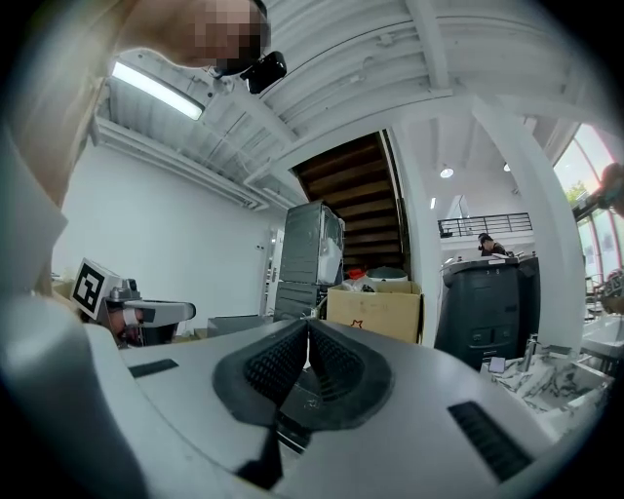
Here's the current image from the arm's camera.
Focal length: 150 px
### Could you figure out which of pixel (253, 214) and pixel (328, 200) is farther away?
pixel (253, 214)

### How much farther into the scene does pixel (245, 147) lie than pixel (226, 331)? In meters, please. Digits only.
1.15

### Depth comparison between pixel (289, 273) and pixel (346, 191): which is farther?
pixel (346, 191)

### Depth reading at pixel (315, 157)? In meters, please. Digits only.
1.95

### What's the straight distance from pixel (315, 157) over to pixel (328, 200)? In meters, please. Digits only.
0.67

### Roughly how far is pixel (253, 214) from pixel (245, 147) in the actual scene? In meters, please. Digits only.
1.51

